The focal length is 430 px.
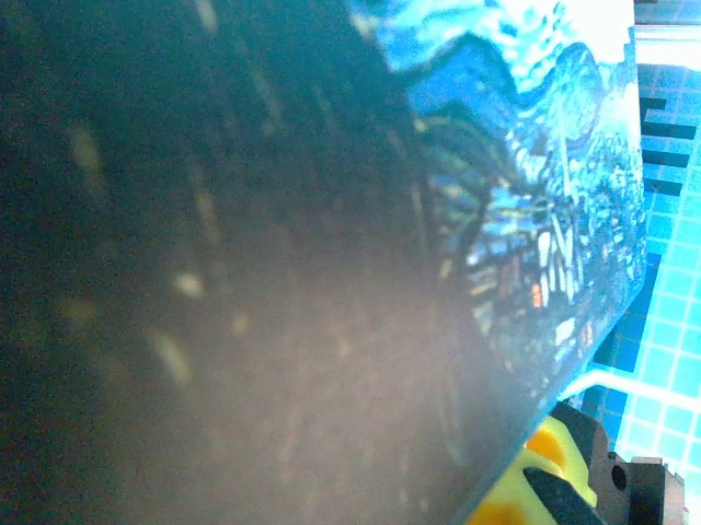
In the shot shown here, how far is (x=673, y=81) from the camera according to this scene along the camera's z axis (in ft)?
2.070

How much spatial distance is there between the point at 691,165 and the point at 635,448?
1.348 ft

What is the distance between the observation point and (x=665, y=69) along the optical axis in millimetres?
637

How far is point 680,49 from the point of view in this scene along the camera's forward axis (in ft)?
2.010

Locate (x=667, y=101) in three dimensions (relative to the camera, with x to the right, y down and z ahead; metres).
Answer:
(0.474, -0.240, 0.630)

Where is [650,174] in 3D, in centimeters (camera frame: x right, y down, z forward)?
(44.4, -13.0, 62.6)

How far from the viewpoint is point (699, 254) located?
1.936 ft

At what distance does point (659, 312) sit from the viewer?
0.597m

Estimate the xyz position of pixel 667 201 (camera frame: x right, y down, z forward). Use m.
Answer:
(0.461, -0.087, 0.613)

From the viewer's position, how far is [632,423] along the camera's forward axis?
589mm

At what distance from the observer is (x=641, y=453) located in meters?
0.581

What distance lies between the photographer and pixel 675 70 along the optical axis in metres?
0.632

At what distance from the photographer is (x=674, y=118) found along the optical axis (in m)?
0.624
